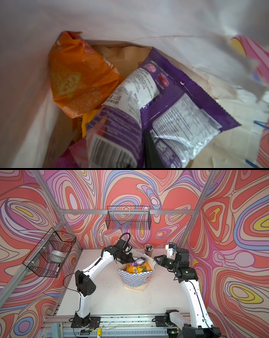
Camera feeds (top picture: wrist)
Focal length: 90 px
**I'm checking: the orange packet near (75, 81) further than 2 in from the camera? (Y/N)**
Y

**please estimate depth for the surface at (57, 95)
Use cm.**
Approximately 10.4 cm

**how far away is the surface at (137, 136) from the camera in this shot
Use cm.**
Approximately 7.4 cm

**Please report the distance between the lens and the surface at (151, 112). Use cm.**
Approximately 10.0 cm

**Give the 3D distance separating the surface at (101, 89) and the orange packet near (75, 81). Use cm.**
Approximately 2.7 cm

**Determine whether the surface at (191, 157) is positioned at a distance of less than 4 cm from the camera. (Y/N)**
N

